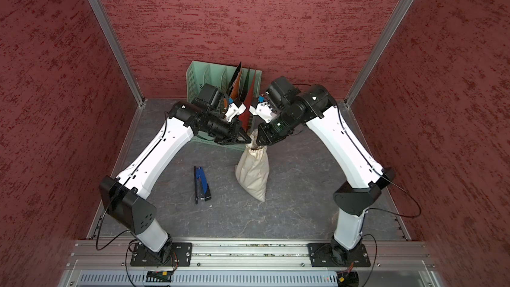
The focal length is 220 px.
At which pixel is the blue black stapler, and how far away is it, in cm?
(202, 192), 87.2 cm
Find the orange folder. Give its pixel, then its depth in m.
(236, 85), 0.862 m
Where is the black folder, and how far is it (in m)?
(231, 86), 0.851 m
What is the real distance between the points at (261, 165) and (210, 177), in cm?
28.1
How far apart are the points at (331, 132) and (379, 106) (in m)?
0.73
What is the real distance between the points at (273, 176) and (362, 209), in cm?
45.2
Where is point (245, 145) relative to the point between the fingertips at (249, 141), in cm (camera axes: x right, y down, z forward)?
-1.3, 1.1, -1.8
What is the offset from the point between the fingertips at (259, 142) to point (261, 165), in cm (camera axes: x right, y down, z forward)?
1.4, 8.6, 5.7
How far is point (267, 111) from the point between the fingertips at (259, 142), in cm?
11.8
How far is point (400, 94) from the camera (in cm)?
89.2
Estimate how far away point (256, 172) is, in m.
0.79
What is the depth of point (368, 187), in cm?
45.0
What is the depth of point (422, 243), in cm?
79.3
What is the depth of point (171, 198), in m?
0.88
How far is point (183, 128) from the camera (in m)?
0.50
